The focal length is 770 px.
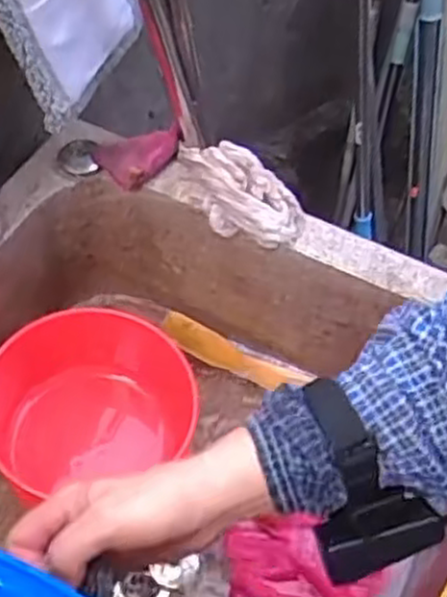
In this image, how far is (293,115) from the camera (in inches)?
59.85

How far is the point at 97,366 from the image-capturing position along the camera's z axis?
0.856 metres

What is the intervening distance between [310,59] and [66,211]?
820 millimetres

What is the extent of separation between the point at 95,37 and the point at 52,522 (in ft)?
1.341

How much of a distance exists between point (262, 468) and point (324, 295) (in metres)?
0.342

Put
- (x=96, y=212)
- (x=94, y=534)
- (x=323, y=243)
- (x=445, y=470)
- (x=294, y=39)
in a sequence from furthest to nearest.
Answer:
(x=294, y=39) > (x=96, y=212) > (x=323, y=243) > (x=445, y=470) > (x=94, y=534)

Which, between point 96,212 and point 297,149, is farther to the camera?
point 297,149

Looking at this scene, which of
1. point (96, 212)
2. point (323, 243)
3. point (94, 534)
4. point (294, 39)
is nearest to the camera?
point (94, 534)

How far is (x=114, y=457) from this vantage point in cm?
94.4

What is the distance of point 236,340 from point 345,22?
78.2cm

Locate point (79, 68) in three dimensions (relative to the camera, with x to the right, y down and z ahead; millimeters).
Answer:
(-121, -193, 635)

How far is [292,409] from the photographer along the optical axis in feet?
1.428

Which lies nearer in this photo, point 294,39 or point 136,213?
point 136,213

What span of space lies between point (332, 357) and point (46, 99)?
0.393m

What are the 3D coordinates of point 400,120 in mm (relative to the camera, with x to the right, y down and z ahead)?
(421, -424, 1819)

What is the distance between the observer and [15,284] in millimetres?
769

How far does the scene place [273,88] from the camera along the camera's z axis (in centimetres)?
143.6

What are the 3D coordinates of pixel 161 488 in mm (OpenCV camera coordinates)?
(-33, 100, 407)

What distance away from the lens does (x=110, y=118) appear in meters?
1.018

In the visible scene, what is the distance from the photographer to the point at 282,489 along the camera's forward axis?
0.427 meters

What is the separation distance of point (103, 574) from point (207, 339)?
47.7cm

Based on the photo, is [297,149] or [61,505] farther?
[297,149]

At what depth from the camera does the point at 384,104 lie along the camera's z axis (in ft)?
5.069
